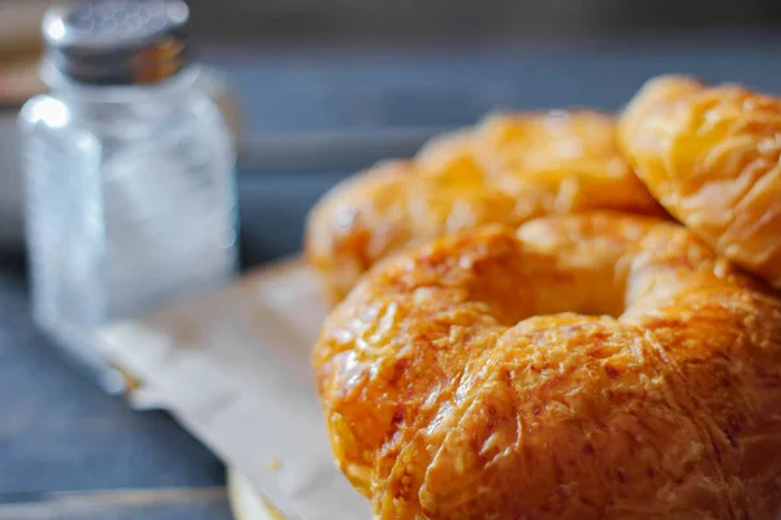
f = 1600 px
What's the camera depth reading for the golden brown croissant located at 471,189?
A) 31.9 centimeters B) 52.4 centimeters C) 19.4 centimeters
B
